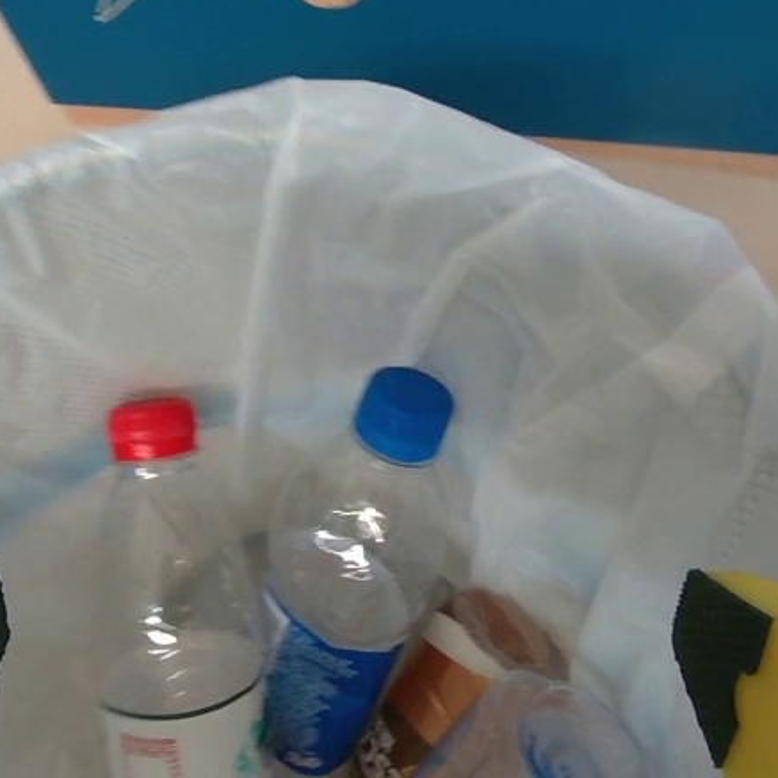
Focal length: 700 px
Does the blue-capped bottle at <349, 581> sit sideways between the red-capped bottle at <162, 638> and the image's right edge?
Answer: Yes
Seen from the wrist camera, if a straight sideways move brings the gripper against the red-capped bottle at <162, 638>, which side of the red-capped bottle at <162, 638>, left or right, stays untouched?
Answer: Left
